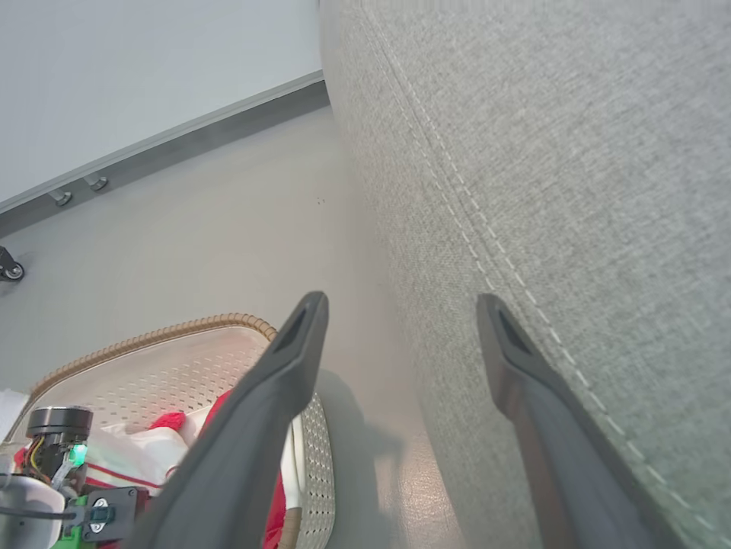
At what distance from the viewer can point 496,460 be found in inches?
4.46

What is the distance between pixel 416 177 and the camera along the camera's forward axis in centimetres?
15.4

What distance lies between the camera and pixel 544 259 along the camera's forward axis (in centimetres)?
10.4

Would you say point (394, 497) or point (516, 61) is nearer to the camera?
point (516, 61)

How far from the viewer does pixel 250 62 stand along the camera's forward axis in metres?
0.68

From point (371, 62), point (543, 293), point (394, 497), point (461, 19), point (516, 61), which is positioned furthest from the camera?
point (394, 497)

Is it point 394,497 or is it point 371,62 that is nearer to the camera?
point 371,62

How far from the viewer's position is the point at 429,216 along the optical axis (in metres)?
0.14

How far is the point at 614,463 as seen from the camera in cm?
5.8

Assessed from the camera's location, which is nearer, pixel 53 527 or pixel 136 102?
pixel 53 527

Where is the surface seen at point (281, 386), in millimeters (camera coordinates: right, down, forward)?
(-17, 23, 78)

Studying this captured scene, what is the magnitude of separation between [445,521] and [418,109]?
37.0 cm

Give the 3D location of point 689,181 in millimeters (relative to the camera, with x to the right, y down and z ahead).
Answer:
(82, -24, 88)

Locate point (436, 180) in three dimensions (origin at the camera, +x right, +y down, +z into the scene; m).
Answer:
(0.028, -0.037, 0.144)

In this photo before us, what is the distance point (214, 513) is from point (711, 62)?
6.32 inches

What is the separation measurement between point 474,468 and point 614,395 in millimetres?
58

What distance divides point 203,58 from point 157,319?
454mm

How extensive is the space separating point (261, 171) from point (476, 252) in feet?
2.19

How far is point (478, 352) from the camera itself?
0.388 feet

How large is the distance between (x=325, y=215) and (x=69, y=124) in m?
0.51

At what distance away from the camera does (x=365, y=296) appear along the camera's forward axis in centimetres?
50.9

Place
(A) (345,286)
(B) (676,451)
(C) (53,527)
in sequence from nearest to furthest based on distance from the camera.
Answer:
1. (B) (676,451)
2. (C) (53,527)
3. (A) (345,286)

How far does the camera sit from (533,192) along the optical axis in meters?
0.11
